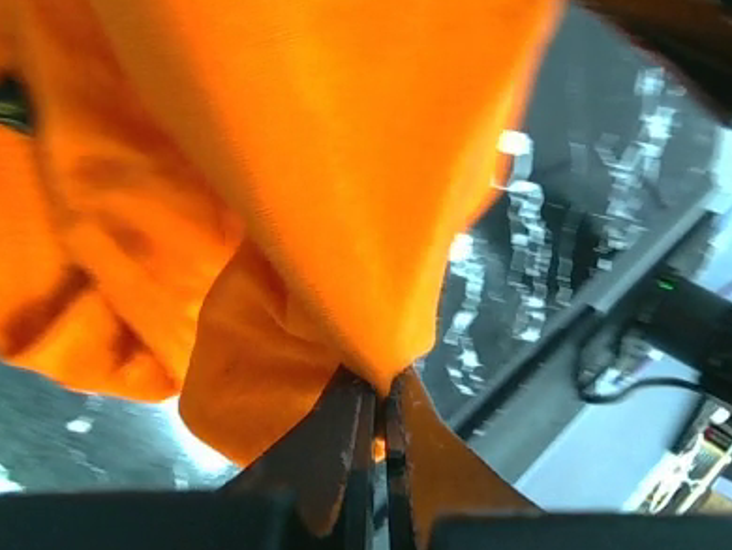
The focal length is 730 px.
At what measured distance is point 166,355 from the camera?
223 millimetres

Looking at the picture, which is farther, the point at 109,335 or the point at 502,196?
the point at 502,196

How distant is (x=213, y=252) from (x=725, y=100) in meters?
0.146

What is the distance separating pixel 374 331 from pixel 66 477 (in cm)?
17.7

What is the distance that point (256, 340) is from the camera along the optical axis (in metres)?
0.153

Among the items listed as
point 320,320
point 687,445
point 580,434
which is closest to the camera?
point 320,320

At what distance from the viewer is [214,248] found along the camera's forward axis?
8.50 inches

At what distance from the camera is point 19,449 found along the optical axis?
0.243 metres

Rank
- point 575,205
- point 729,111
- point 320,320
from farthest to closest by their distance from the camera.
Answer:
point 575,205 → point 729,111 → point 320,320

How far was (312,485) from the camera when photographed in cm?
8.2

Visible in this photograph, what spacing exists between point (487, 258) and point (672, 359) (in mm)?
319

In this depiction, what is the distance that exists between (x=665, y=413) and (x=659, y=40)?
2.514ft

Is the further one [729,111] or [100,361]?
[100,361]

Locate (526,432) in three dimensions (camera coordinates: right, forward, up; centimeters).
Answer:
(12.4, 56.0, -12.1)

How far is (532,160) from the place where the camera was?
0.382m

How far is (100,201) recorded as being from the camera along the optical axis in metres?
0.203

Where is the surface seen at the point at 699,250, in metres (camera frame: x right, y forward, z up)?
(0.295, 0.634, 0.022)

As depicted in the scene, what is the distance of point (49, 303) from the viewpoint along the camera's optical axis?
0.713 ft

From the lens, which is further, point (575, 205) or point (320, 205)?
point (575, 205)

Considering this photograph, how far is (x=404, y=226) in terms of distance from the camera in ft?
0.548

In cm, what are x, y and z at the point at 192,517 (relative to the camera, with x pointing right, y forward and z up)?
(-0.9, 4.0, -1.3)

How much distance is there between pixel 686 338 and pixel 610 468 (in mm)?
295

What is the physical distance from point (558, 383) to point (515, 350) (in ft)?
0.329
